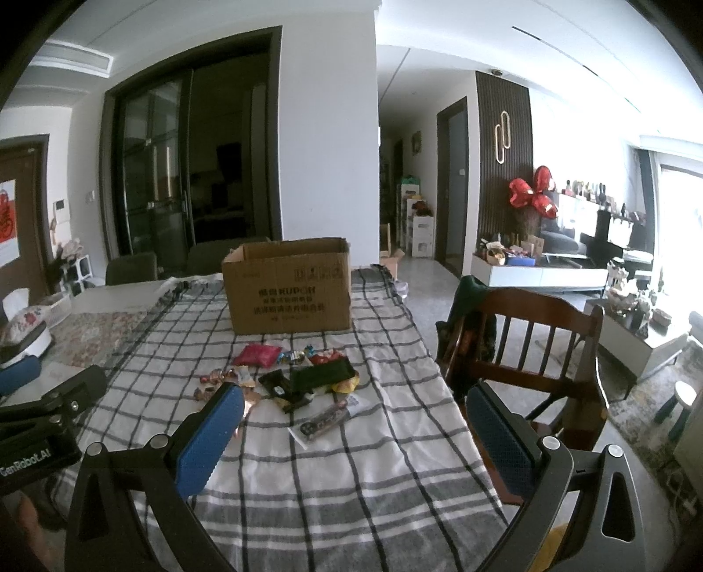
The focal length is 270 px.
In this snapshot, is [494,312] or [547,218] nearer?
[494,312]

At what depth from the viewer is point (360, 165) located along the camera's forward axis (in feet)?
4.767

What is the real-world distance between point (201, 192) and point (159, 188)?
370 millimetres

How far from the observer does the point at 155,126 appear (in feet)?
4.090

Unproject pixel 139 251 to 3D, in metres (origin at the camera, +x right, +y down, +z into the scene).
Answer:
(-1.732, -0.415, 1.624)

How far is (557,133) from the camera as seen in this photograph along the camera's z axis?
6.314 ft

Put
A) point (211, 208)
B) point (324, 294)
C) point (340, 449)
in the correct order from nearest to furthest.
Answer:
point (340, 449) → point (324, 294) → point (211, 208)

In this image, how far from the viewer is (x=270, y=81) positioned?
116.9 centimetres

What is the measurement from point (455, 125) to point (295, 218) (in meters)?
2.537

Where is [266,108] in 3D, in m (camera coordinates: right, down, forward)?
(-0.545, -1.185, 1.282)

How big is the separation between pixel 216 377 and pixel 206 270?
0.704m

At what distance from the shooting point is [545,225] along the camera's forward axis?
7.494 feet

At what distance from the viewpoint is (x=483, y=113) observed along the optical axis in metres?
1.910

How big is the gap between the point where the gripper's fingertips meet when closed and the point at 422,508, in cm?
18.2

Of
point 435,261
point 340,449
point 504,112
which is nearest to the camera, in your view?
point 340,449

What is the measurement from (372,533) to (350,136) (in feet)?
5.518

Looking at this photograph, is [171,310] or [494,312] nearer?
[494,312]

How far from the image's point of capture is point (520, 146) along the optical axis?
2023 millimetres

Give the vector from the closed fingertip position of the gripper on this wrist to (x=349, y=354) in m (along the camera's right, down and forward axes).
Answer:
(-0.012, 0.049, 0.311)

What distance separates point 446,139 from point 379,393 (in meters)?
3.647

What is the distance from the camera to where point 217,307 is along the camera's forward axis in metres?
0.622

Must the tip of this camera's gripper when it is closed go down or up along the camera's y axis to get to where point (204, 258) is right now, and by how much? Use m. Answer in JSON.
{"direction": "up", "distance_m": 0.208}

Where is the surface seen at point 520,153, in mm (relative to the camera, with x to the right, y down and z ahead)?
(1655, -1504, 2052)

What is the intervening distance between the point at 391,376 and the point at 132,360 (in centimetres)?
50.0

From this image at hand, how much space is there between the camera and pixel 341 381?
14.05 inches

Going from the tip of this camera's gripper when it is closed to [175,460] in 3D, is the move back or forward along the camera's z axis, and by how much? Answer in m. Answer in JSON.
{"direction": "back", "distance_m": 0.075}

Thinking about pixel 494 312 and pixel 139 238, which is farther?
pixel 139 238
